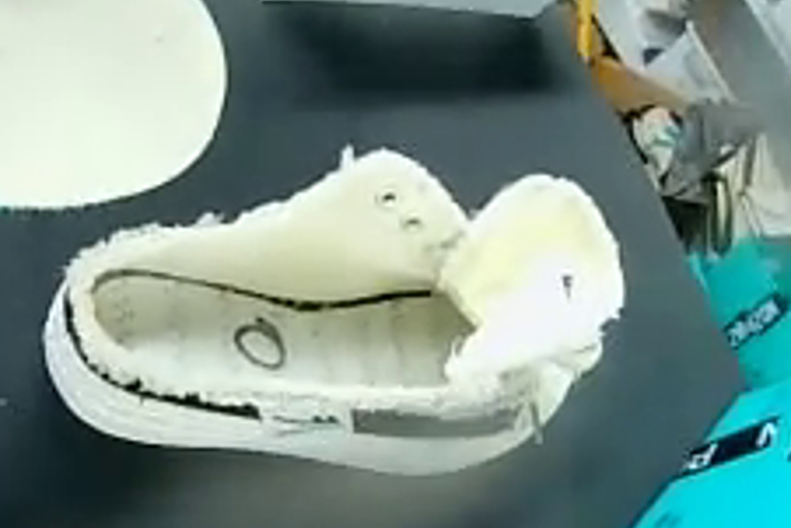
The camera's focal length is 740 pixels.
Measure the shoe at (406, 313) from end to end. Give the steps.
True span: about 20.0 cm
Opposite edges: (64, 272), (602, 337)
Apparent span = sqrt((602 - 64)^2 + (337 - 272)^2) = 542 px
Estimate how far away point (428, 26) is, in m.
0.505
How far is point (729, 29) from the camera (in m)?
2.079
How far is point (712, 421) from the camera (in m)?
0.553
